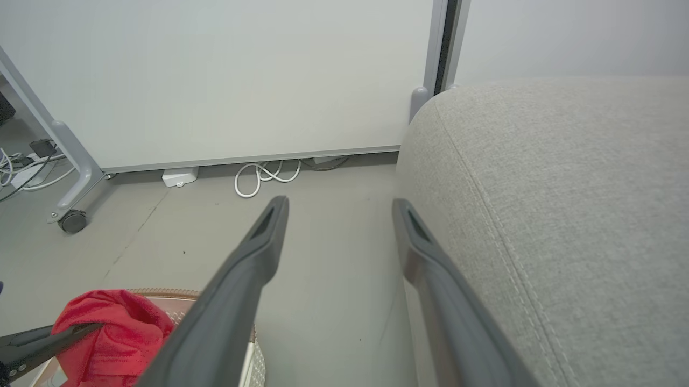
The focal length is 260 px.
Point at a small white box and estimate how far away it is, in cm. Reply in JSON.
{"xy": [180, 176], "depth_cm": 79.5}
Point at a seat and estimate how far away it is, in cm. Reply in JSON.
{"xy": [565, 188], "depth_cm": 18.5}
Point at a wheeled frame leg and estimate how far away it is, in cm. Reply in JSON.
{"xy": [72, 220], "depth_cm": 67.1}
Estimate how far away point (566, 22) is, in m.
0.529
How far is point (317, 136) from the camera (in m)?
0.712
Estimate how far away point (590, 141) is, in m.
0.214
